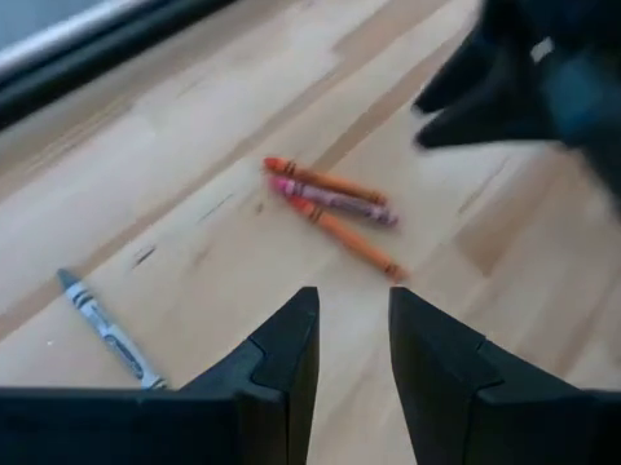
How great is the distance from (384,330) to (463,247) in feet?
0.29

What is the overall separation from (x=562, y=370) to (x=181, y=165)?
29.2 cm

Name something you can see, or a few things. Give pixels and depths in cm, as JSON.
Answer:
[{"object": "grey crayon", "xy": [104, 328], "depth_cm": 22.1}]

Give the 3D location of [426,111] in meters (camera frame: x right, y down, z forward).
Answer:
(0.076, -0.079, 0.272)

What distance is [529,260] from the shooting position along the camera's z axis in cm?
31.0

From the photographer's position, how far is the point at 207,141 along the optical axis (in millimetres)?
272

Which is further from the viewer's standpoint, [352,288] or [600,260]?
[600,260]

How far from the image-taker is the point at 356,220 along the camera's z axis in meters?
0.28

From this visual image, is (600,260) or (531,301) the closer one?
(531,301)

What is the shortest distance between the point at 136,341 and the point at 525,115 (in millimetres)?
234

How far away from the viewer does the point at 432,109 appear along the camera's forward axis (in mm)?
269

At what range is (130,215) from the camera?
0.24 m

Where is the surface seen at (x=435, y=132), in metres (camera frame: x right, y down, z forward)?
(0.071, -0.057, 0.236)

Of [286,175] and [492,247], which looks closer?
[286,175]

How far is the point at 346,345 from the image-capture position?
0.833ft

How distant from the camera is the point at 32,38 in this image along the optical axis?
25.6cm

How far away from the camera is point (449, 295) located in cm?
28.3

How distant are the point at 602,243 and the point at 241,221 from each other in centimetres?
29.1
